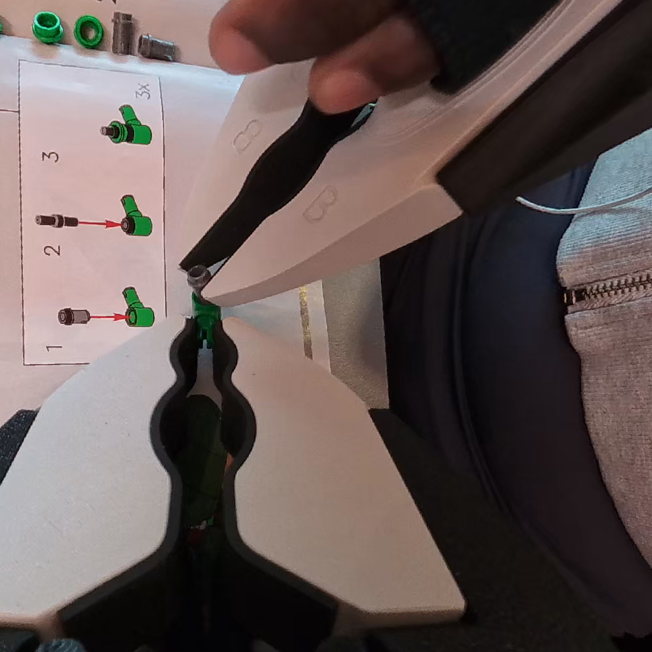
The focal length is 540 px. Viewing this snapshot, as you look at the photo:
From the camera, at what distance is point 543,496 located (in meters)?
0.285

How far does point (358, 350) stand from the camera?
168mm

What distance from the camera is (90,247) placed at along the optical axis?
0.134m

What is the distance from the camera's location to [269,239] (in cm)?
11.7

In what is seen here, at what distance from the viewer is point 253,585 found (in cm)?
6.8

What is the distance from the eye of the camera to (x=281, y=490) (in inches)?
3.10
